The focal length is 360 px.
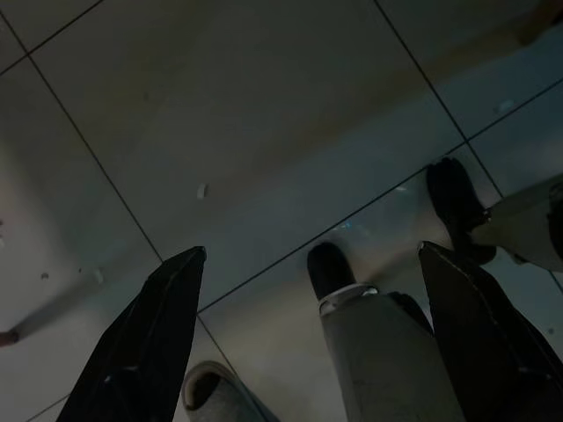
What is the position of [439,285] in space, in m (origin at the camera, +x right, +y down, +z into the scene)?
(0.042, 0.021, 0.099)

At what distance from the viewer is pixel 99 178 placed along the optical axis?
2.233ft

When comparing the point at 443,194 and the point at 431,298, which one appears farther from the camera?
the point at 443,194

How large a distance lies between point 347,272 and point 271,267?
0.449 feet

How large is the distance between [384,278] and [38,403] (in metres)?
0.677

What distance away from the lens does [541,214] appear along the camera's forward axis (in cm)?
37.6

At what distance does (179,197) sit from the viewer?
0.668m

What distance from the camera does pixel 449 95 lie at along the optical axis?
632 millimetres

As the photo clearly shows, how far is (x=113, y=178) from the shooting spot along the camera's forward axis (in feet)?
2.229

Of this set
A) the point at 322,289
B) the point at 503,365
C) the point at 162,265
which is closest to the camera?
the point at 503,365

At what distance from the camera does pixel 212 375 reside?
659mm

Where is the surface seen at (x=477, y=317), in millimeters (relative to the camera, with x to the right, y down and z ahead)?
(42, 24, 79)

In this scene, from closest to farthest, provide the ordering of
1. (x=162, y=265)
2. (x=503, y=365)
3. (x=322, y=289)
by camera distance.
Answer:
(x=503, y=365)
(x=162, y=265)
(x=322, y=289)

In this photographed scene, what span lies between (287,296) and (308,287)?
0.135ft

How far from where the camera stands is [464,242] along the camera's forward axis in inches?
24.37

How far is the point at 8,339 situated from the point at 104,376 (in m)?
0.797

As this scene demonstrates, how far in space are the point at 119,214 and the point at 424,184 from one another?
567mm

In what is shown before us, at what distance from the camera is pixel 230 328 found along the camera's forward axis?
25.38 inches

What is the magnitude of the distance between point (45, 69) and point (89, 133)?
0.511 ft

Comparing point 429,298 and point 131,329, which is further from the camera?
point 429,298

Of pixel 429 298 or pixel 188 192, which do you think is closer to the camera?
pixel 429 298

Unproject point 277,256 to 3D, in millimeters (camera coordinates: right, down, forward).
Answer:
(-18, 85, 643)

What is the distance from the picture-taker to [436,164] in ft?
2.064
